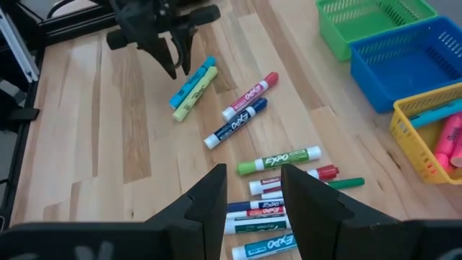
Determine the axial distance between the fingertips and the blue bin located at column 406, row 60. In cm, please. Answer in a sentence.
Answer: Along the gripper's pointing direction, the blue bin located at column 406, row 60 lies ahead of the fingertips by 31.1 centimeters.
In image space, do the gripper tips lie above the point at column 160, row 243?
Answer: Yes.
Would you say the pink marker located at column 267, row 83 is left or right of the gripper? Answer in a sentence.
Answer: Aligning the TCP with the pink marker located at column 267, row 83 requires a shift to the right.
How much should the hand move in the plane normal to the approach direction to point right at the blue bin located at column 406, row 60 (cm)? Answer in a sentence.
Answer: Relative to where the gripper currently aims, the blue bin located at column 406, row 60 lies 28.2 centimeters to the right and 3.0 centimeters up.
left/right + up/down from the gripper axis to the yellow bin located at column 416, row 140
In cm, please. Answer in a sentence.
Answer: The alignment correction needed for the yellow bin located at column 416, row 140 in the gripper frame is 21.2 centimeters to the right and 5.4 centimeters down.
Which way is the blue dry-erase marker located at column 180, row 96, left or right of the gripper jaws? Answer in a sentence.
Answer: To reach the blue dry-erase marker located at column 180, row 96, the hand has to go left.
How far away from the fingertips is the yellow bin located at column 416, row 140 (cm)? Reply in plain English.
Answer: Distance from the fingertips to the yellow bin located at column 416, row 140: 27.3 centimeters.
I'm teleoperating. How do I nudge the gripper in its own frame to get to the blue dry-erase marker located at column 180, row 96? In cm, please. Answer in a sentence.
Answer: Using the gripper's own axes, the move from the fingertips to the blue dry-erase marker located at column 180, row 96 is 10.0 centimeters to the left, 3.1 centimeters down and 30.5 centimeters forward.
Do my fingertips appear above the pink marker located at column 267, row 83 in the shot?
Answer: No.
